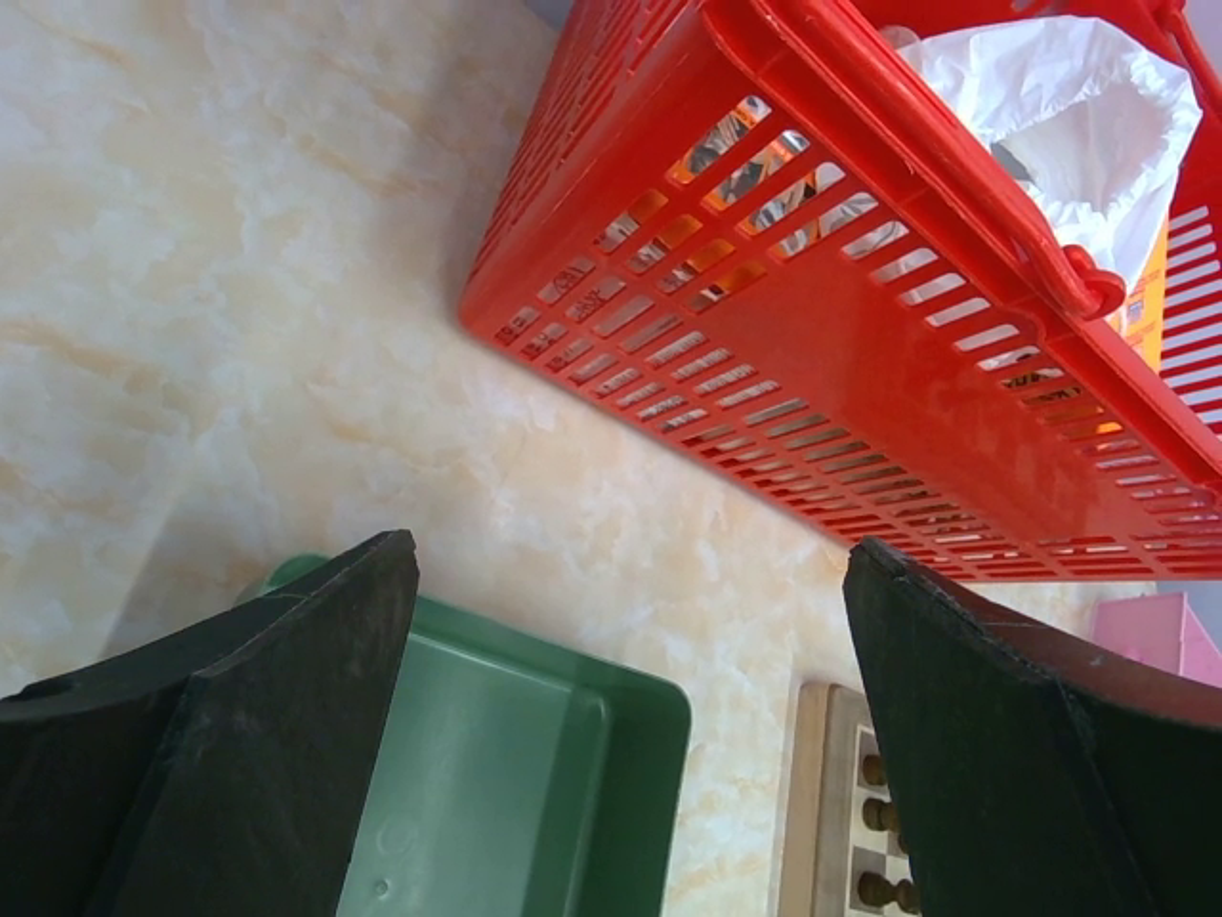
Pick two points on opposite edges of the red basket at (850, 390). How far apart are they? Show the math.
Actual size ≈ 25.0 cm
Opposite edges: (466, 290), (1121, 290)
Size in pixels = 1121 − 466 = 655 px
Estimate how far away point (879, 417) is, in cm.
33.6
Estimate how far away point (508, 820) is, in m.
0.319
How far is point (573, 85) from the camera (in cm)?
33.0
